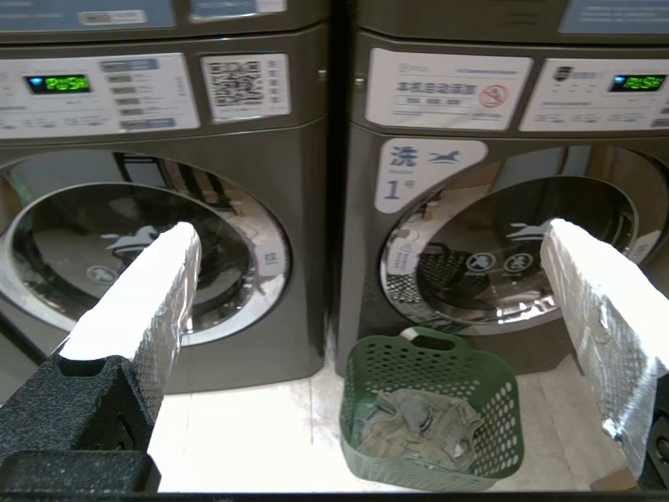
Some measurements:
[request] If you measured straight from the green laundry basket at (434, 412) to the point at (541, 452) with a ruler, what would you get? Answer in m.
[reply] That's roughly 0.322 meters.
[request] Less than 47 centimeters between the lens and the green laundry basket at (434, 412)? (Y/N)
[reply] N.
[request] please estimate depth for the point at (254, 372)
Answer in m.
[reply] It's roughly 1.218 meters from the lens.
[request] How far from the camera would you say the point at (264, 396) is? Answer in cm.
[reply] Approximately 127.6 centimeters.
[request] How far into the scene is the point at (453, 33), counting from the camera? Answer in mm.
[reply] Depth: 522 millimeters.
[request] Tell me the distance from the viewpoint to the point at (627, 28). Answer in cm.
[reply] I'd say 52.0 centimeters.
